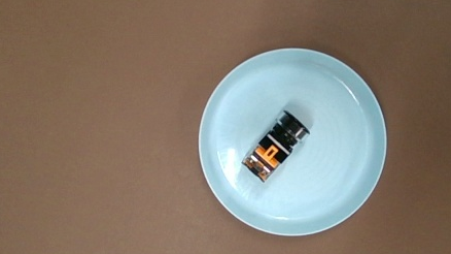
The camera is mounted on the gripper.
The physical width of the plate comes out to 7.2 in.
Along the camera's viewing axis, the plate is 16.0 in out.
